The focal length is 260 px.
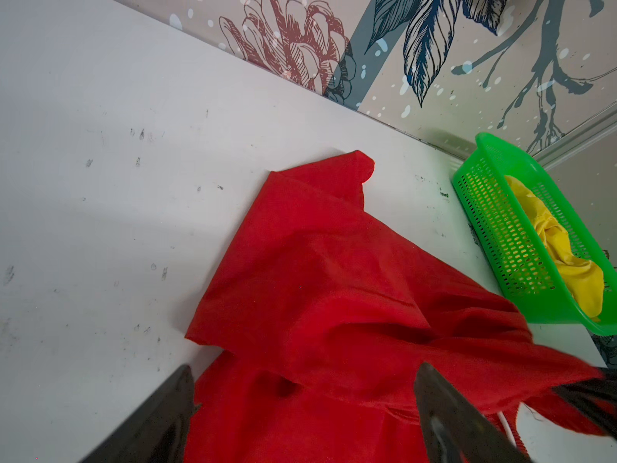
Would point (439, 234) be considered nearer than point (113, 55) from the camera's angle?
No

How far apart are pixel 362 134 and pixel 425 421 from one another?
0.479 meters

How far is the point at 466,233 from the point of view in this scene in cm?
51.9

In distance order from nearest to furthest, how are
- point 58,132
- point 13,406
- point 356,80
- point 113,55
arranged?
point 13,406, point 58,132, point 113,55, point 356,80

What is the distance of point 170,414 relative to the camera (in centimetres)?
7.8

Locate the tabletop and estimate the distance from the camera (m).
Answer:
(74, 180), 0.229 m

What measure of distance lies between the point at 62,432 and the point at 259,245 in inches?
7.29

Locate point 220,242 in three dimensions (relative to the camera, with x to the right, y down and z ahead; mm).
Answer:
(-92, 10, 269)

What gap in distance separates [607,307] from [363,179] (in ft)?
1.585

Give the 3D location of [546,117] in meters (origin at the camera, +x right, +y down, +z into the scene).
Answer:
(0.587, -0.263, 0.647)

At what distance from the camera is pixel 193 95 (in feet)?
1.125

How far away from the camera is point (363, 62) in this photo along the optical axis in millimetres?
502

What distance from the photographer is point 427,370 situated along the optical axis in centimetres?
9.0

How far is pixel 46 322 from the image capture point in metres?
0.181

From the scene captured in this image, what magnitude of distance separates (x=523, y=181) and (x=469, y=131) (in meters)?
0.171

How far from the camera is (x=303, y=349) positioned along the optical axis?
211 millimetres

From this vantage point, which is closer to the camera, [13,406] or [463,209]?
[13,406]

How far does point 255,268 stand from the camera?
26.0 cm
